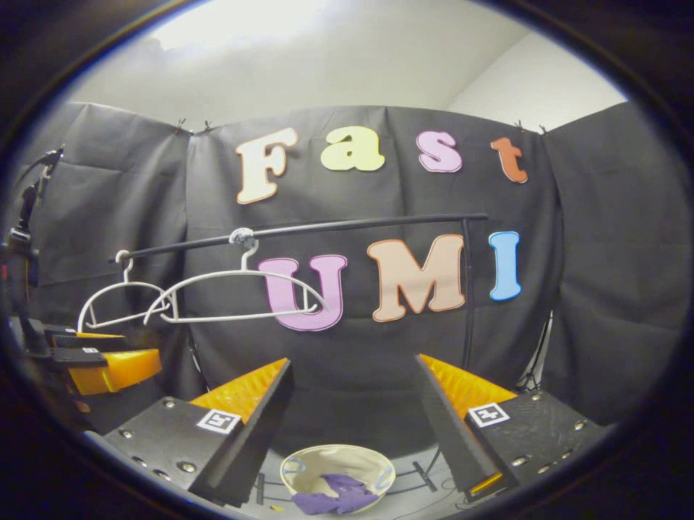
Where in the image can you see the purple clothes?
(330,502)

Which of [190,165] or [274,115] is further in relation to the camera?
[274,115]

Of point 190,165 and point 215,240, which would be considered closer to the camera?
point 215,240

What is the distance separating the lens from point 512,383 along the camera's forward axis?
0.751m

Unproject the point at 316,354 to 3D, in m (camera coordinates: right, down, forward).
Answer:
(-0.110, 0.387, 0.769)

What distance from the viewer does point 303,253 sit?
0.781 metres

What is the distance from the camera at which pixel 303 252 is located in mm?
781

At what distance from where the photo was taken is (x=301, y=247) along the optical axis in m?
0.782

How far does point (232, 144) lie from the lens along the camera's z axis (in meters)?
0.793

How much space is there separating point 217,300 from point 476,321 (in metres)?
0.984

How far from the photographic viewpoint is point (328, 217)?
2.567ft

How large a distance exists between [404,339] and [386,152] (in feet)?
2.632

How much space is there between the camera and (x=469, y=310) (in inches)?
18.12

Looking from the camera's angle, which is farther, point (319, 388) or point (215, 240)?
point (319, 388)

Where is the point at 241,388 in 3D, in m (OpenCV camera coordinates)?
(-0.058, 0.079, 0.099)

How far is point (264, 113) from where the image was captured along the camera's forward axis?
2.765ft

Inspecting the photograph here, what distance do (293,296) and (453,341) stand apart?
63.3 cm

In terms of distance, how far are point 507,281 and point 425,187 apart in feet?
1.762
